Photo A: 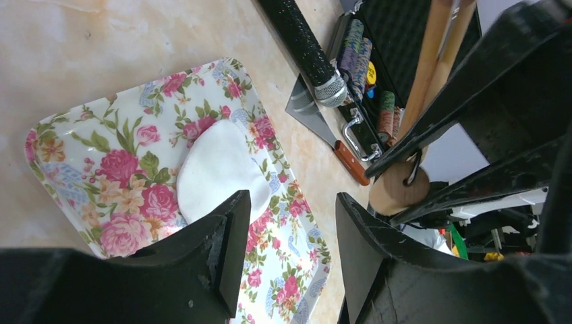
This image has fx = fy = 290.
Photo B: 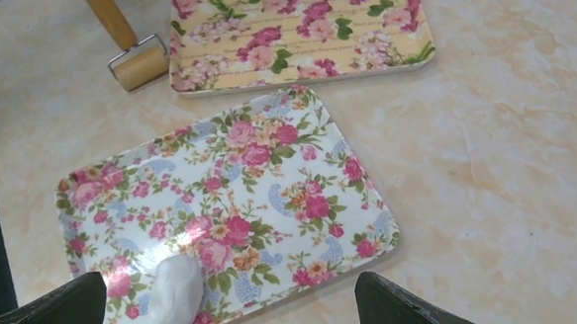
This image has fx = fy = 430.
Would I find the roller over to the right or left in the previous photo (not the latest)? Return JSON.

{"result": "right"}

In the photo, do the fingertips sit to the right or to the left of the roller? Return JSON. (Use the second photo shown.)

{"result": "right"}

